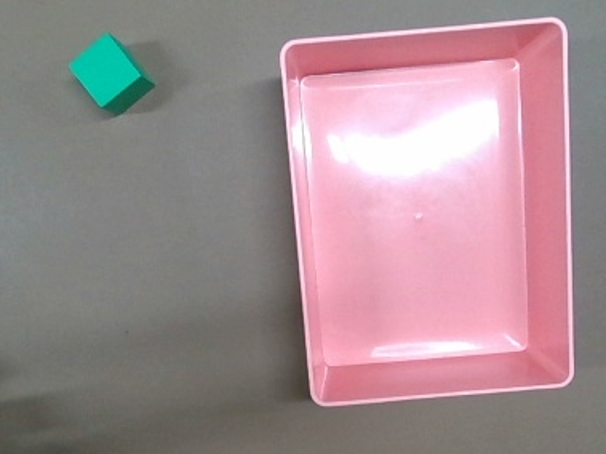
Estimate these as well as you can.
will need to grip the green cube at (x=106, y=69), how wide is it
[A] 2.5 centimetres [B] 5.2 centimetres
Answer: B
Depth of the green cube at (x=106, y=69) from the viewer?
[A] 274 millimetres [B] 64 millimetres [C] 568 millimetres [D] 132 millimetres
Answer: C
